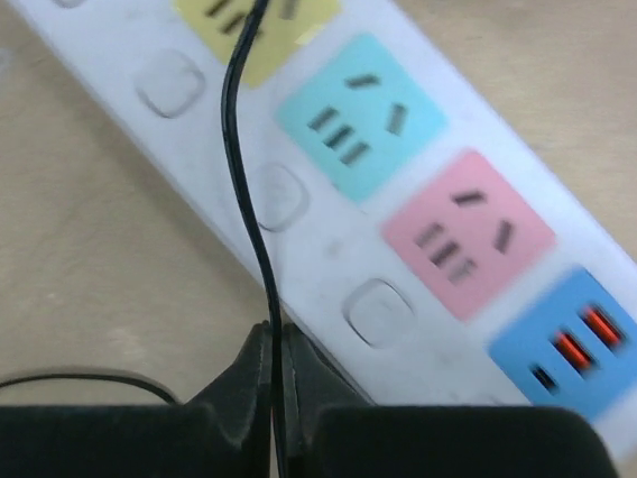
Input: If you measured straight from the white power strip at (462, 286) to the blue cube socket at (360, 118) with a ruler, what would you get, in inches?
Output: 2.1 inches.
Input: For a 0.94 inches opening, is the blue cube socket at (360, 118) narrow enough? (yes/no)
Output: No.
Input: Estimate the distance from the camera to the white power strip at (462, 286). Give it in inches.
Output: 5.2 inches.
